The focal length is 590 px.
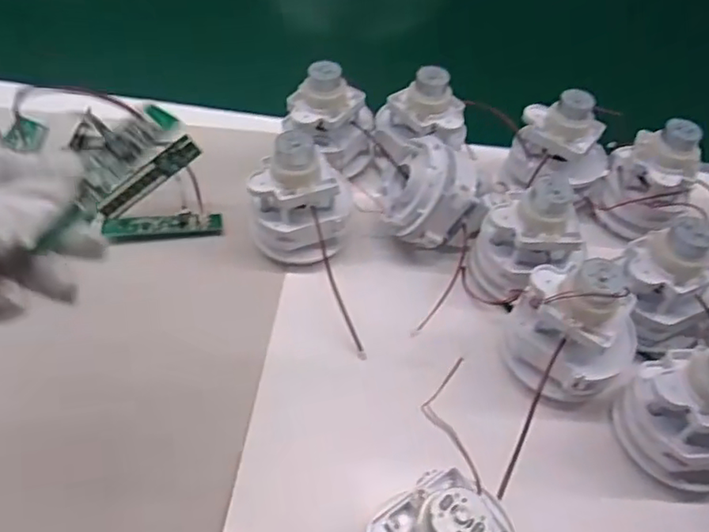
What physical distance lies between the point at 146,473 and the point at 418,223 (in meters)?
0.221

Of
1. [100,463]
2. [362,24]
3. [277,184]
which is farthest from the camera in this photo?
[362,24]

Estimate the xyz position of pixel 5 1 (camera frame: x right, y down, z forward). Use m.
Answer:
(-0.717, -0.545, 1.213)

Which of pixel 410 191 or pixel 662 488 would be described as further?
pixel 410 191

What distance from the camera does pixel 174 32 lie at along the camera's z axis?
1.575m

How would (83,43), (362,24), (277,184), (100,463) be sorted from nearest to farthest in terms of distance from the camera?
(100,463) → (277,184) → (83,43) → (362,24)

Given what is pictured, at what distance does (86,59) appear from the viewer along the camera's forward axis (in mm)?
1431

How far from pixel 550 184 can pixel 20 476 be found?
332 millimetres

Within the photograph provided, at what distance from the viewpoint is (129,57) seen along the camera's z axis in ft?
5.017

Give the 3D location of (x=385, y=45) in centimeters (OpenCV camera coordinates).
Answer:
(10.6, -75.1, 200.7)

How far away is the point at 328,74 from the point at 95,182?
0.736 feet

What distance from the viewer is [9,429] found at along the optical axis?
0.977 ft

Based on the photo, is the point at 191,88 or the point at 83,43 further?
the point at 191,88

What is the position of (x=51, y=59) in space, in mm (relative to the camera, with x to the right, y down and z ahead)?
(-698, -475, 1359)

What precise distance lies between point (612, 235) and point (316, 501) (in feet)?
0.952

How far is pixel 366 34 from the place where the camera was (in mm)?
2005

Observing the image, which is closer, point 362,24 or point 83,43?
point 83,43

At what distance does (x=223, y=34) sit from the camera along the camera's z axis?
169.6 centimetres

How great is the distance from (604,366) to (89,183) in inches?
11.17

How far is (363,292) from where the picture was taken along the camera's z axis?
40.1 centimetres

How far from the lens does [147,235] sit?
16.38 inches

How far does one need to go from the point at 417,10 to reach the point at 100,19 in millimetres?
966

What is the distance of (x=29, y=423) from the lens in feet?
0.992
